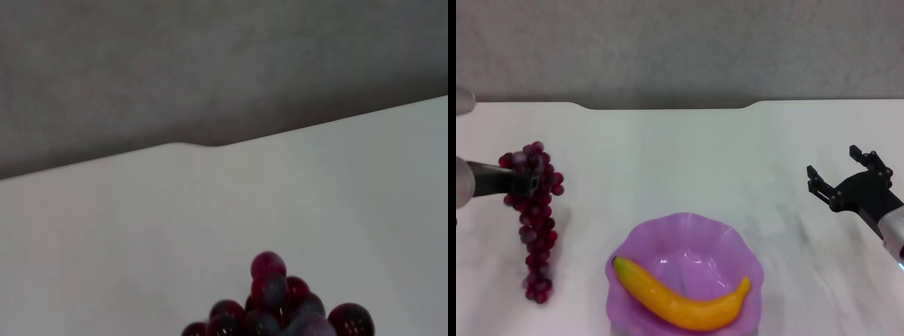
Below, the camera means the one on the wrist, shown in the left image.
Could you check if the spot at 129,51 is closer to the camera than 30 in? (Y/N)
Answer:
Y
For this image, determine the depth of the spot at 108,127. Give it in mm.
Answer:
486 mm
